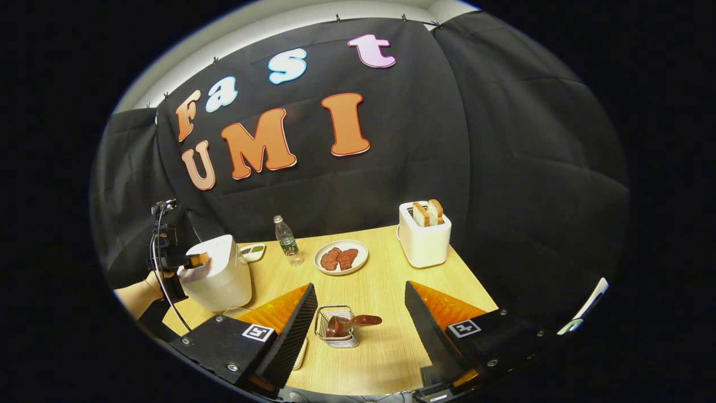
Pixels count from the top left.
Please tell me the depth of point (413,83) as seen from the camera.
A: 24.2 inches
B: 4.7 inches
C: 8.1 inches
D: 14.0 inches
A: 24.2 inches
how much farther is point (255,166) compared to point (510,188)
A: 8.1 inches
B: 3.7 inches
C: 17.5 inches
A: 8.1 inches
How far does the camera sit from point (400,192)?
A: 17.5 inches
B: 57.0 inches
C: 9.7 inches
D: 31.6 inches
D: 31.6 inches
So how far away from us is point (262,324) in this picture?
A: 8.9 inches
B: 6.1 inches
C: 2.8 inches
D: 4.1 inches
C: 2.8 inches
